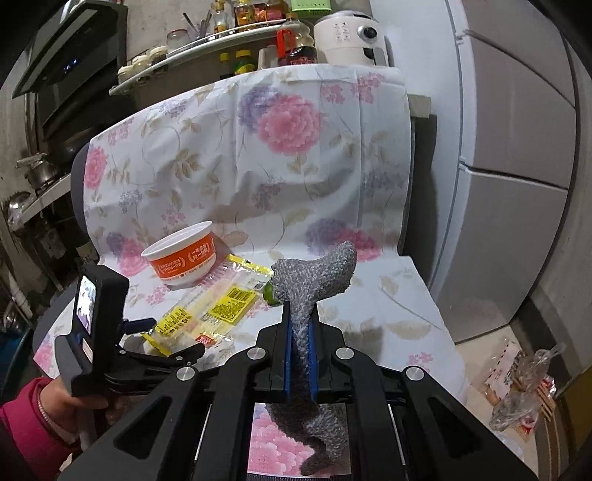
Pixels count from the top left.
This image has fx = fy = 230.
How far is the surface at (247, 242) from where the picture was taken? Measure in meters. Roughly is fine.
about 0.45 m
How far is the surface at (127, 334) from where the picture was taken? Measure in meters. Roughly is fine.
about 0.21 m
How far is the surface at (253, 152) from where the picture was taken? Measure in meters. Roughly is fine.
about 0.36 m
How far is the surface at (272, 218) from where the picture was taken? Measure in meters. Roughly is fine.
about 0.42 m
